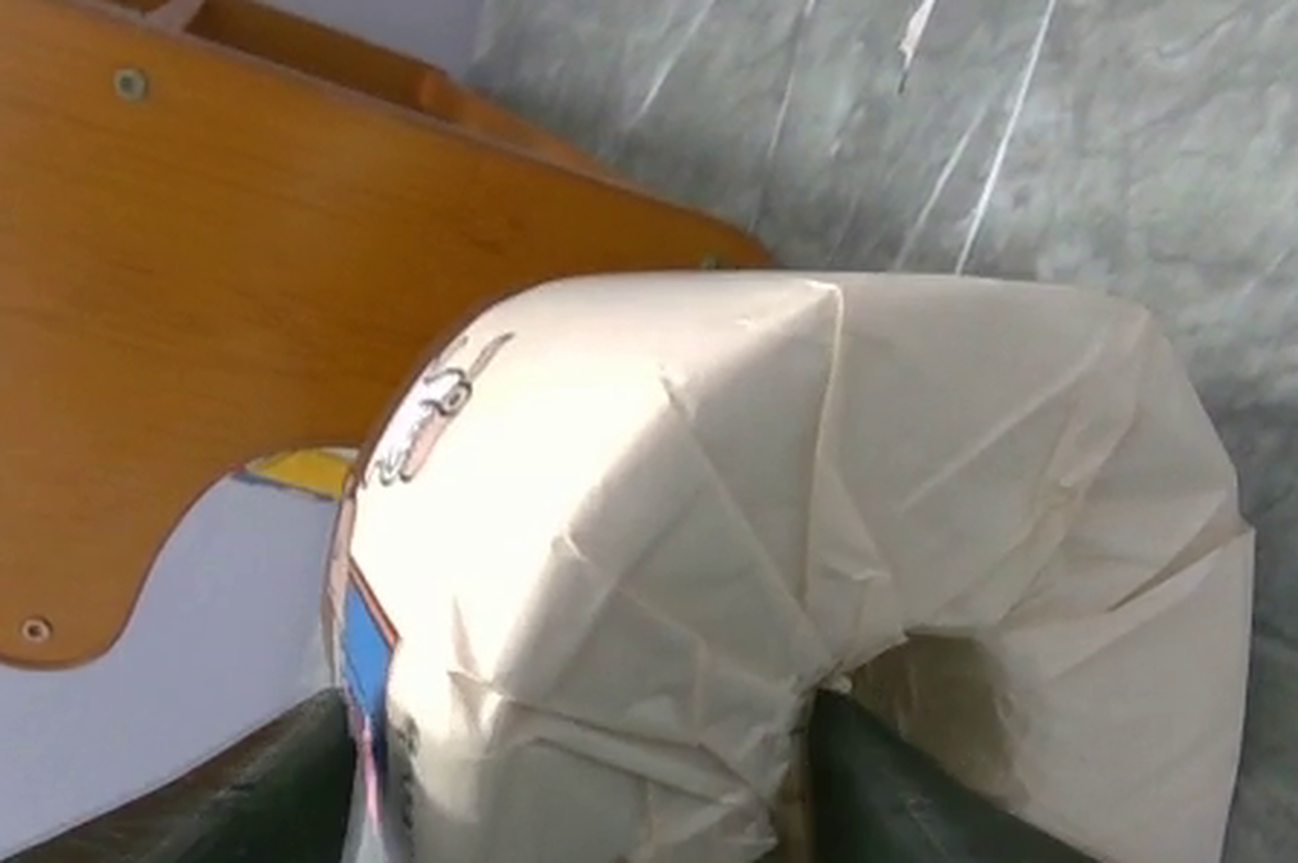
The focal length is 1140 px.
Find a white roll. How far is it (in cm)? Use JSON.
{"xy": [670, 505], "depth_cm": 11.3}
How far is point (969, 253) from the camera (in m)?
0.222
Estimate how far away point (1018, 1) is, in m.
0.221
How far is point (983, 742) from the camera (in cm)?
13.9
